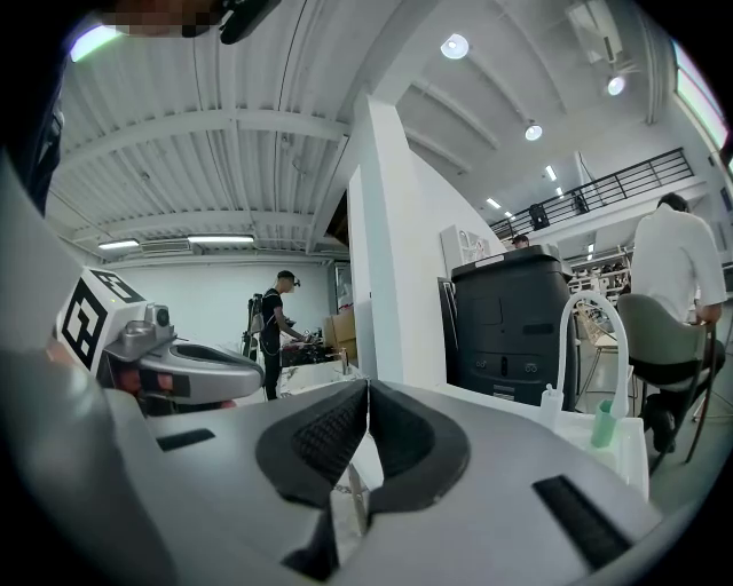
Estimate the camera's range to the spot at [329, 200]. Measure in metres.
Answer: 2.141 metres.
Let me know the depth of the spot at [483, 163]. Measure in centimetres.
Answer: 407.6 centimetres.
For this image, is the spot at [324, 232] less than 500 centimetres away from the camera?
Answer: Yes.
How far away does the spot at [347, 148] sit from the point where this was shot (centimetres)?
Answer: 133.4 centimetres.
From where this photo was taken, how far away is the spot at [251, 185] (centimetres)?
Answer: 183.6 centimetres.
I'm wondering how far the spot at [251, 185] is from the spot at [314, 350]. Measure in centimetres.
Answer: 227.1 centimetres.
